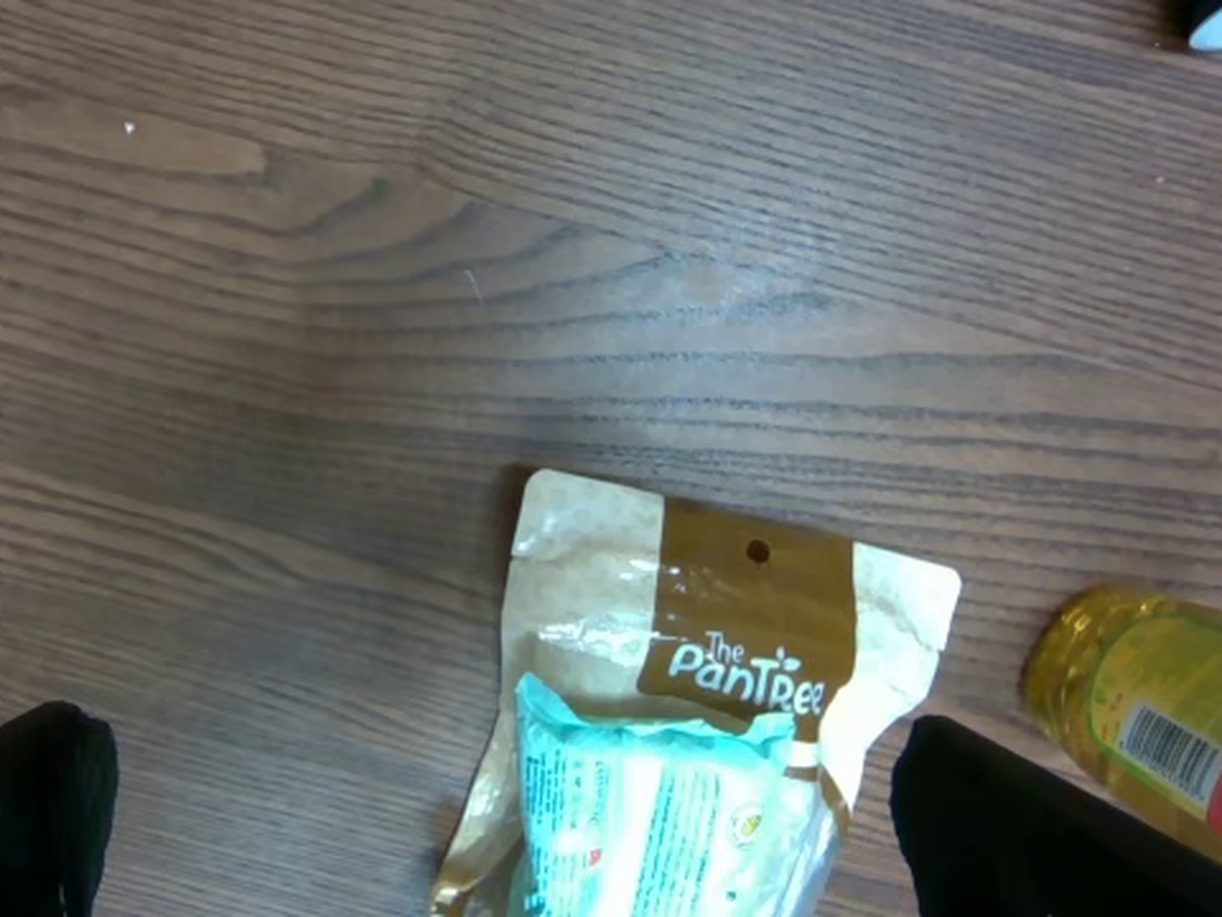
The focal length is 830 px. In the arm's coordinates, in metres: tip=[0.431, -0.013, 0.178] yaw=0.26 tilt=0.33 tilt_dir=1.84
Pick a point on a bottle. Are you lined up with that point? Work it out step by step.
Bottle: pixel (1162, 683)
Spot straight below the gripper: (492, 495)
Error right in the image: about 0.190 m
Error up in the image: about -0.044 m
Image right, in the arm's axes = (cos(yaw), sin(yaw)) = (cos(0.26), sin(0.26)) = (0.966, 0.257)
Image up, in the arm's axes = (-sin(yaw), cos(yaw)) = (-0.257, 0.966)
Move = error right * image right + error up * image up = 0.190 * (0.966, 0.257) + (-0.044) * (-0.257, 0.966) = (0.195, 0.006) m
Goal = tip + move = (0.431, -0.013) + (0.195, 0.006) = (0.626, -0.007) m
Length of the move = sqrt(0.195^2 + 0.006^2) = 0.195 m
Lined up (within 0.02 m)? 0.195 >= 0.02, so no
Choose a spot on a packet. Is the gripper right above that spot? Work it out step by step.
Packet: pixel (691, 612)
Spot straight below the gripper: (492, 495)
Error right in the image: about 0.059 m
Error up in the image: about -0.028 m
Image right, in the arm's axes = (cos(yaw), sin(yaw)) = (cos(0.26), sin(0.26)) = (0.966, 0.257)
Image up, in the arm's axes = (-sin(yaw), cos(yaw)) = (-0.257, 0.966)
Move = error right * image right + error up * image up = 0.059 * (0.966, 0.257) + (-0.028) * (-0.257, 0.966) = (0.064, -0.012) m
Goal = tip + move = (0.431, -0.013) + (0.064, -0.012) = (0.495, -0.025) m
Length of the move = sqrt(0.064^2 + (-0.012)^2) = 0.065 m
Lined up (within 0.02 m)? 0.065 >= 0.02, so no
